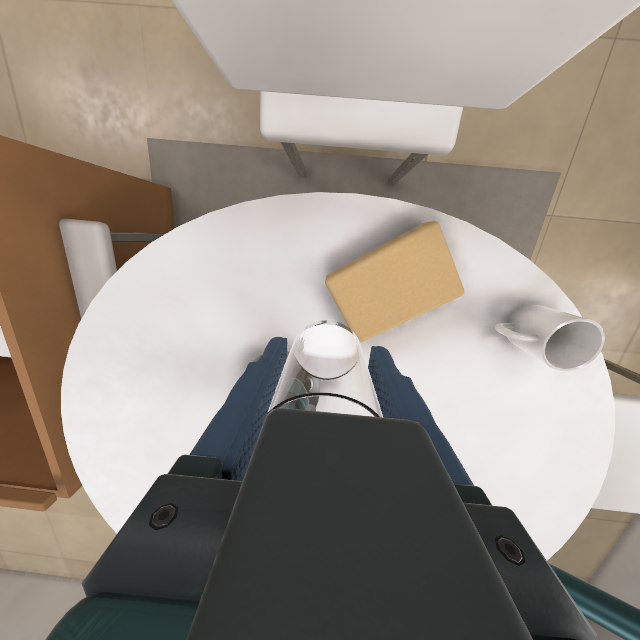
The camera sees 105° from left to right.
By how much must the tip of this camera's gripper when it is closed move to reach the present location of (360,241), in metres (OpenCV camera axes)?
(0.060, -0.149, 0.228)

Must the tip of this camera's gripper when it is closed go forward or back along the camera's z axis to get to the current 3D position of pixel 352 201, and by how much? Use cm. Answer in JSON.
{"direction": "forward", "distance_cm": 21.1}

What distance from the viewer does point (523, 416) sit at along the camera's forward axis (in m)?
0.48

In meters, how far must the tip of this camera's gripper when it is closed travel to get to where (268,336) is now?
0.31

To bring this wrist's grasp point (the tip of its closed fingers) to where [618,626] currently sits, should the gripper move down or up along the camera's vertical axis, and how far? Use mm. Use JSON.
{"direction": "down", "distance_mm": 232}

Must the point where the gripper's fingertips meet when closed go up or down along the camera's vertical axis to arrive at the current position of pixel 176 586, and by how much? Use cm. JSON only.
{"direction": "down", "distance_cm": 2.0}

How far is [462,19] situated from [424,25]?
33 millimetres

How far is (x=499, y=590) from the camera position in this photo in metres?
0.03

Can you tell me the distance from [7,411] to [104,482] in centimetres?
83.7

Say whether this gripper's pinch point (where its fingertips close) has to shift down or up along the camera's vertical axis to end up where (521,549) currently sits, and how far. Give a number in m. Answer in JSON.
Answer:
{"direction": "down", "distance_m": 0.022}

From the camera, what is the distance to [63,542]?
188.2 cm

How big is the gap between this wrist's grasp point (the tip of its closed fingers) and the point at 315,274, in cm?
26.8

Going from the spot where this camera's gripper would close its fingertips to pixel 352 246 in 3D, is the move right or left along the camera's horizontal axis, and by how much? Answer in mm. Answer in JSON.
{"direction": "right", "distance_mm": 47}

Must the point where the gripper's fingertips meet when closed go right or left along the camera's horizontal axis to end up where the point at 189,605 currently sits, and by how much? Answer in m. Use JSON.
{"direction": "left", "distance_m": 0.025}

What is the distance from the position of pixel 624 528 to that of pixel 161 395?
268.1cm

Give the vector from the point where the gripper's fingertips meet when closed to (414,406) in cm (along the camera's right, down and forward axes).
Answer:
(3.4, 1.4, -6.4)

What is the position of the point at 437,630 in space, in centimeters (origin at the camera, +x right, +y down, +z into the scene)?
(1.0, 2.7, 2.2)

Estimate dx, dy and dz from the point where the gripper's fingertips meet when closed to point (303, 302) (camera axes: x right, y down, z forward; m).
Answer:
(-0.035, -0.053, 0.265)

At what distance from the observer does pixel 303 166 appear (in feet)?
2.96

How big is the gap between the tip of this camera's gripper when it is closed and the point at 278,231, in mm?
293
